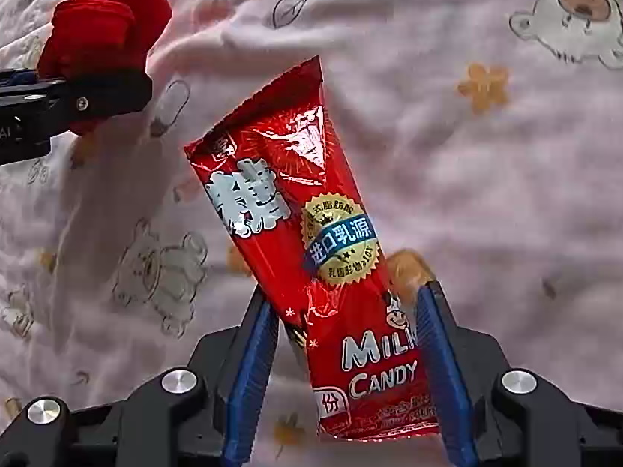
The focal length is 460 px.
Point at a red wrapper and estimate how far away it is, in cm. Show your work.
Location: (272, 169)
Edge pixels: (260, 286), (377, 244)
Size in pixels = sqrt((377 - 260)**2 + (286 - 244)**2) = 124 px
Physical size ~ 3.1 cm
Depth = focal length * physical size / size in pixels = 460 * 3.1 / 124 = 11.5 cm
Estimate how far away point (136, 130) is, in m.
0.202
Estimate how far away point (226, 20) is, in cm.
18.9
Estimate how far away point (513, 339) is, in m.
0.130
